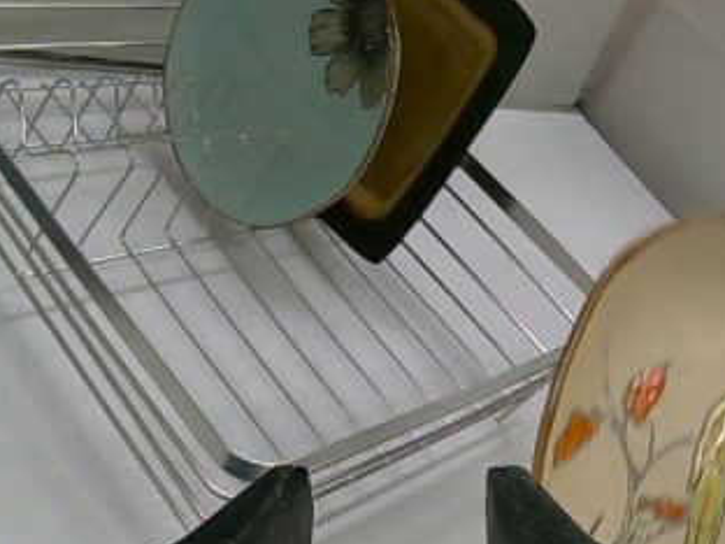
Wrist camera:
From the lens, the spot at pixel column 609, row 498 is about 12in away.
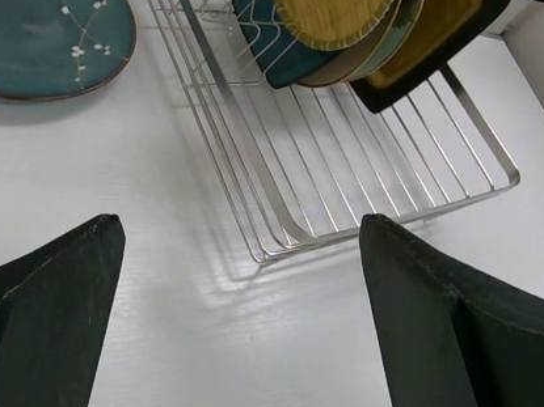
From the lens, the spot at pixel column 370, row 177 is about 24in away.
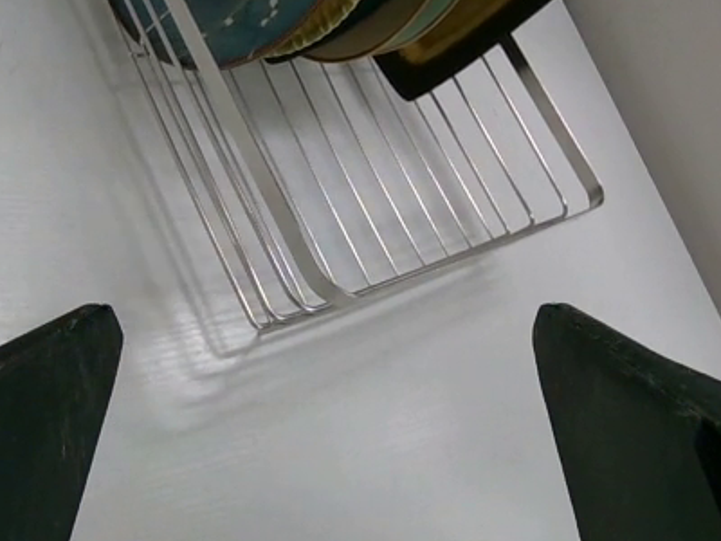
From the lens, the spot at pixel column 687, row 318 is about 31in away.
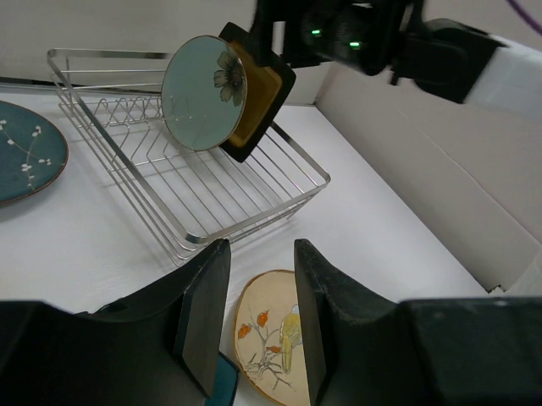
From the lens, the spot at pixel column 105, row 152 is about 22in away.
